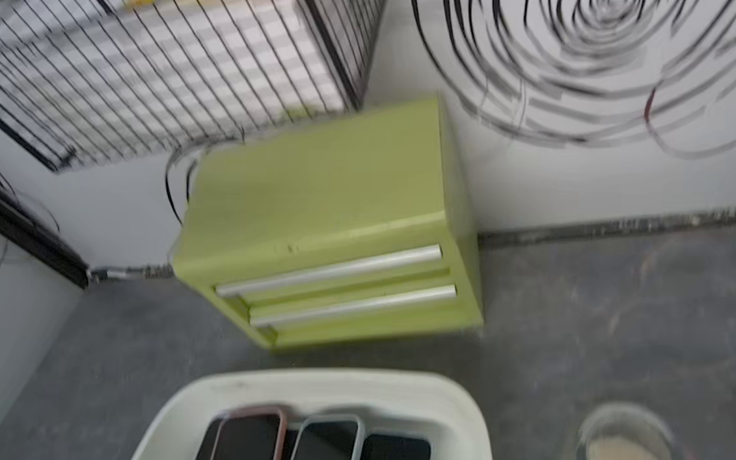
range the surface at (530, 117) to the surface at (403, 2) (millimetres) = 176
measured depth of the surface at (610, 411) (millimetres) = 278
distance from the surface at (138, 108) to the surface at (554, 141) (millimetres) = 405
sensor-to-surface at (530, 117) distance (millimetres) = 476
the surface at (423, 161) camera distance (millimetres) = 398
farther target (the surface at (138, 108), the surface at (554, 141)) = surface at (554, 141)
